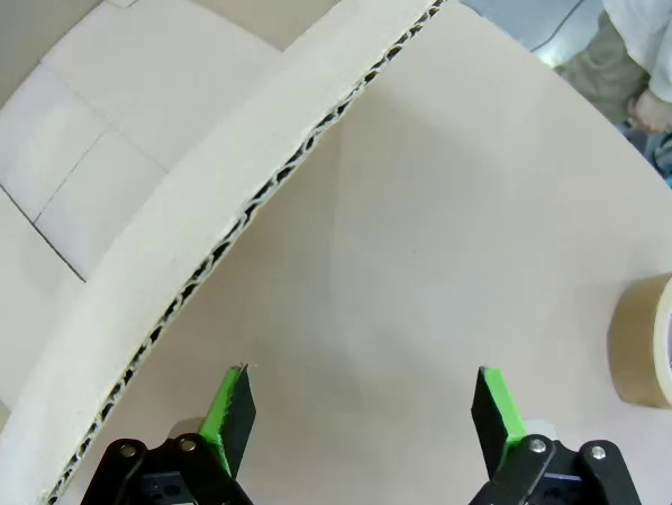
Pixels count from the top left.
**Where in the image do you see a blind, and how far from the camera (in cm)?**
Not in frame

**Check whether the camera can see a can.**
No

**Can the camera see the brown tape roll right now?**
Yes

